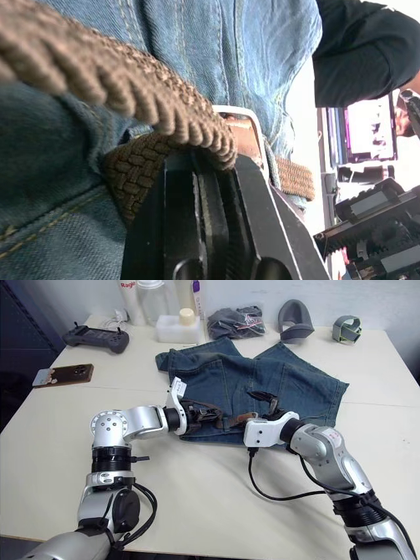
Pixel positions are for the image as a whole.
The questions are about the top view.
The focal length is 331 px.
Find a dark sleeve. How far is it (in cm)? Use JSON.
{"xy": [366, 50], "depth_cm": 82.2}
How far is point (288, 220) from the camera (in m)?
0.066
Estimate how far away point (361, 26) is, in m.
0.823
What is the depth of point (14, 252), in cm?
8.4
